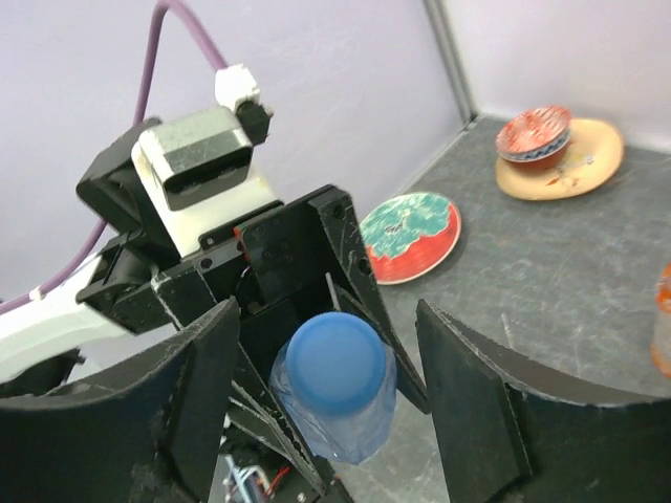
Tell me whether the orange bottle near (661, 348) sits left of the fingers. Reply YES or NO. NO
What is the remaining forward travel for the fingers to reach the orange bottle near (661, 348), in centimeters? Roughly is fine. About 12 cm
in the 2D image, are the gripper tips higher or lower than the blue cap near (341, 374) Higher
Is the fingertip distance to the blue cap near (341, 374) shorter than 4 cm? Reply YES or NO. YES
